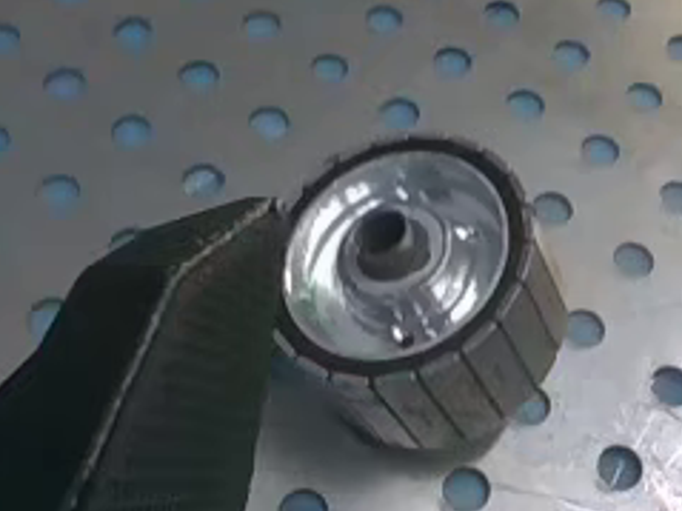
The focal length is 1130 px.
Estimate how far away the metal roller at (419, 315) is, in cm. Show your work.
True span ≈ 4.0 cm
Opposite edges: (358, 153), (467, 442)
Span in the image = √((467 − 358)² + (442 − 153)²) = 309 px
Depth = focal length × true span ÷ span in the image = 1130 × 4.0 ÷ 309 = 14.6 cm
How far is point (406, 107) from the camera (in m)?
0.19
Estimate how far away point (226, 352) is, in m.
0.09
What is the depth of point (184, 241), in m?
0.09
